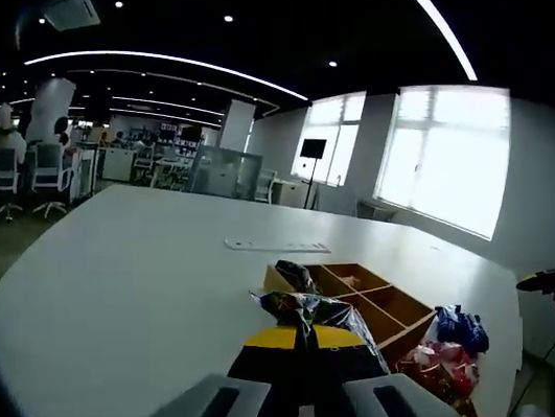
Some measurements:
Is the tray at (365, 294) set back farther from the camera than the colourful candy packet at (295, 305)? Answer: Yes
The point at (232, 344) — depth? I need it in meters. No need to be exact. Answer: About 0.2 m
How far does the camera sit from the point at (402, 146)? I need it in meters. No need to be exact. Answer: About 2.5 m
